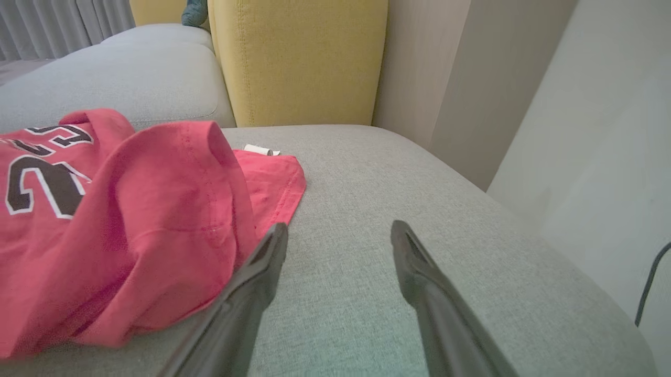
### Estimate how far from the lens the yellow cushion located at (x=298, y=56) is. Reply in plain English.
The camera is separated from the yellow cushion located at (x=298, y=56) by 47.0 cm.

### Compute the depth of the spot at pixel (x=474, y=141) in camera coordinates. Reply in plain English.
The spot at pixel (x=474, y=141) has a depth from the camera of 54.7 cm.

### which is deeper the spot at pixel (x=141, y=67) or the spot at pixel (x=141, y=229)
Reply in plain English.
In this photo, of the spot at pixel (x=141, y=67) and the spot at pixel (x=141, y=229), the more distant one is the spot at pixel (x=141, y=67).

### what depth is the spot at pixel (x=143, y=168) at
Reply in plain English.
The estimated depth of the spot at pixel (x=143, y=168) from the camera is 13.8 cm.

